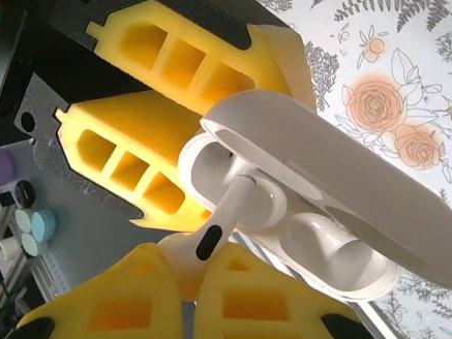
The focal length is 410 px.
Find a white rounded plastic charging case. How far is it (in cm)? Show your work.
Position in the image: (334, 209)
Edge pixels: (202, 124), (442, 286)
Size in pixels = sqrt((442 - 202)^2 + (286 - 124)^2) = 290 px
Real size: about 5.5 cm
Distance from the camera = focal length * real size / size in pixels = 410 * 5.5 / 290 = 7.8 cm
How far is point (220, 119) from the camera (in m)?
0.079
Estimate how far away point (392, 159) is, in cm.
29.4
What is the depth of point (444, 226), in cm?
7.3
